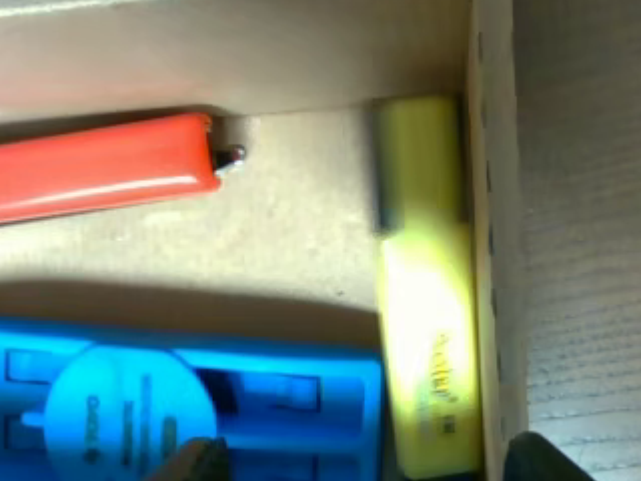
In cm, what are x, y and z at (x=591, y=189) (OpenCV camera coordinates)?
(8.2, -1.5, 19.1)

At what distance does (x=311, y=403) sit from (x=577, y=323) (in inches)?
3.32

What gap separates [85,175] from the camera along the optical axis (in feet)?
0.627

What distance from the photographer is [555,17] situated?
192mm

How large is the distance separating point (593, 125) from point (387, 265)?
0.249 feet

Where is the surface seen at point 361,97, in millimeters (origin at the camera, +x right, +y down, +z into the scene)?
(13, -42, 192)

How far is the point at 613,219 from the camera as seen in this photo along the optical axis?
19.0 cm

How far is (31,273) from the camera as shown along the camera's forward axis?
231 millimetres

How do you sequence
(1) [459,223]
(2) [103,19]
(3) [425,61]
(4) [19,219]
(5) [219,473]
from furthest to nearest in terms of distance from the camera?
(4) [19,219]
(1) [459,223]
(3) [425,61]
(2) [103,19]
(5) [219,473]

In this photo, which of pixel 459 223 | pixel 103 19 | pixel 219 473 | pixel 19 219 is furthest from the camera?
pixel 19 219

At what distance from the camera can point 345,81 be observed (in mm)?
174

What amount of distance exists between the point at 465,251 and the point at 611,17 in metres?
0.085

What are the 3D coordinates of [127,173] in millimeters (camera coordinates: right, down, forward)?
(-54, -19, 189)

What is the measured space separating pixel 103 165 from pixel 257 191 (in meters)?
0.048

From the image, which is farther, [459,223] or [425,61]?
[459,223]

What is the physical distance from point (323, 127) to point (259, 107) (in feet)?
0.072

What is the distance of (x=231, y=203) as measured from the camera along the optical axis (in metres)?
0.215

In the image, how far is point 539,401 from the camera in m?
0.196

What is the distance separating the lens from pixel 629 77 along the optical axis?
7.40 inches

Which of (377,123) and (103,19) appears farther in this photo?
(377,123)

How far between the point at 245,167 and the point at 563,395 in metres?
0.124

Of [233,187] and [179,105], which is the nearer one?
[179,105]

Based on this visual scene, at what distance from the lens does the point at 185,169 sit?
18.6 cm
